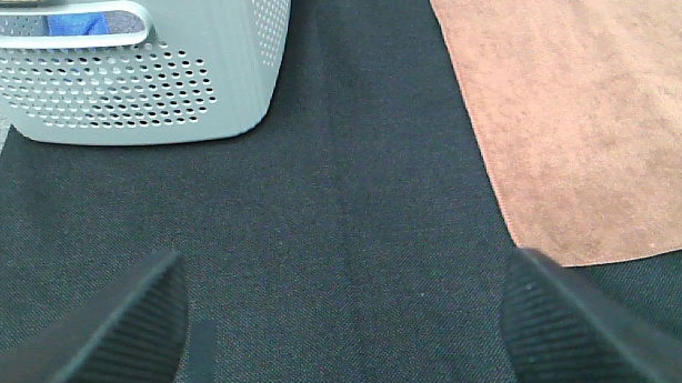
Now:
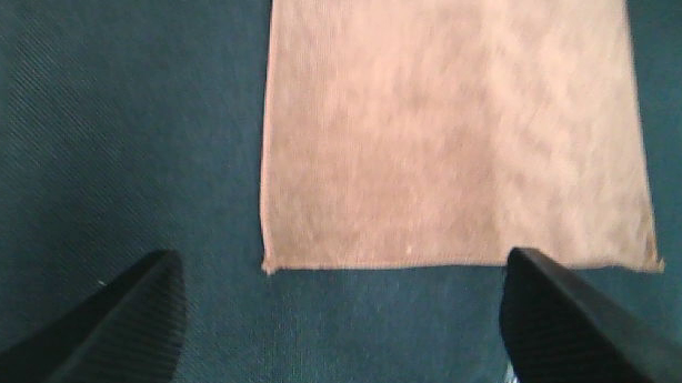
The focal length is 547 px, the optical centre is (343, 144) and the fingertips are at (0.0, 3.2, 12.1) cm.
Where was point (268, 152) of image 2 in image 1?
[501, 200]
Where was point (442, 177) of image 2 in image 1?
[656, 187]
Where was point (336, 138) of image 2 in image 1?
[550, 181]
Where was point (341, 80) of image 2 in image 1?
[537, 146]
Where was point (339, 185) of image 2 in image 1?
[566, 210]
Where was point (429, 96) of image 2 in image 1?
[615, 136]
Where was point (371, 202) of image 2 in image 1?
[599, 216]
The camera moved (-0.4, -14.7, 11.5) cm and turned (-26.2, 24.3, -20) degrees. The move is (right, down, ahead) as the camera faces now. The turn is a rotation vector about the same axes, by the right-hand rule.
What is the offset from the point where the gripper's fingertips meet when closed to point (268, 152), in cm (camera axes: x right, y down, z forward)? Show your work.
In image 1: (501, 200)
Lens distortion: small
With the camera's turn undone = (501, 200) rotated by (26.2, -24.3, 20) degrees = (283, -44)
Shift in y = -44 - 152 = -196 px
Pixels from centre = -44 - 144 = -188 px
Depth = (focal length × move down - pixels from centre × move ahead) / shift = (547 × (-14.7) - (-188) × 11.5) / (-196) = (-8040.9 - (-2162)) / (-196) = -5878.9 / (-196) = 30.0 cm
Right of the camera = (x - centre x) × depth / focal length = (268 - 343) × 30.0 / 547 = -4.1 cm
Down from the camera = (y - centre y) × depth / focal length = (152 - 144) × 30.0 / 547 = 0.4 cm
From the fingertips = (right, down, depth) - fingertips = (-4.1, 0.4, 30.0) - (0.0, 3.2, 12.1) = (-4.1, -2.8, 17.9) cm
Between the fingers? no
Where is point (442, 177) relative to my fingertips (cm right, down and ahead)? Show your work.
In image 1: (656, 187)
Lens distortion: small
With the camera's turn undone = (656, 187) rotated by (26.2, -24.3, 20) degrees = (414, -1)
Shift in y = -1 - 177 = -178 px
Pixels from centre = -1 - 144 = -145 px
Depth = (focal length × move down - pixels from centre × move ahead) / shift = (547 × (-14.7) - (-145) × 11.5) / (-178) = (-8040.9 - (-1667.5)) / (-178) = -6373.4 / (-178) = 35.8 cm
Right of the camera = (x - centre x) × depth / focal length = (442 - 343) × 35.8 / 547 = 6.5 cm
Down from the camera = (y - centre y) × depth / focal length = (177 - 144) × 35.8 / 547 = 2.2 cm
From the fingertips = (right, down, depth) - fingertips = (6.5, 2.2, 35.8) - (0.0, 3.2, 12.1) = (6.5, -1.0, 23.7) cm
Between the fingers? no
